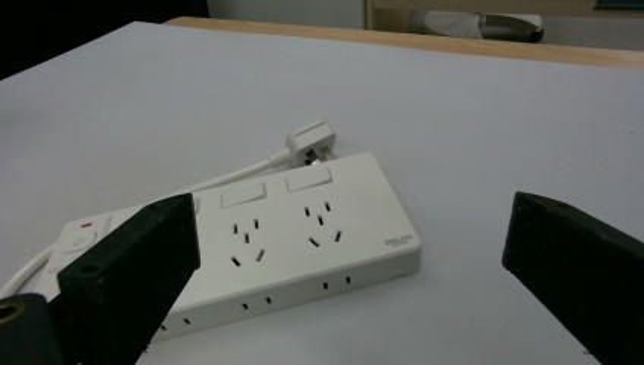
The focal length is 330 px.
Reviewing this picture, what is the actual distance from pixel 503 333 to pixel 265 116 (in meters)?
0.26

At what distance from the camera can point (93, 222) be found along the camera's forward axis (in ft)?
0.69

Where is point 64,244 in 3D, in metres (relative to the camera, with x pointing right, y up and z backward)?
(-0.157, -0.038, -0.200)

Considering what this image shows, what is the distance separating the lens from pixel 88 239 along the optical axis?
200mm

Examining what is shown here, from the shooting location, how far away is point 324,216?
19.6cm

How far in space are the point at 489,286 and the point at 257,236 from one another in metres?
0.13

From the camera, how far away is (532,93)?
1.003ft

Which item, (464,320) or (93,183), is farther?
(93,183)

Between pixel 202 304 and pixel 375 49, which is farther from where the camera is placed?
pixel 375 49

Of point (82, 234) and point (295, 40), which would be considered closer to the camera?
point (82, 234)

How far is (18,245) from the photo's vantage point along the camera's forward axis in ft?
0.79

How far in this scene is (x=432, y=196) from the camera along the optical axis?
0.751ft

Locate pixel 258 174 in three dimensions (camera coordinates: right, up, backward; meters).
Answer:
(-0.050, 0.006, -0.265)

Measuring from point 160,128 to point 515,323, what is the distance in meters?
0.34

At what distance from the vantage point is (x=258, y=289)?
16.8 cm

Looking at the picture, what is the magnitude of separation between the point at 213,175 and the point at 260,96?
12.7cm

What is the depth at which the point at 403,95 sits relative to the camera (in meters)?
0.33
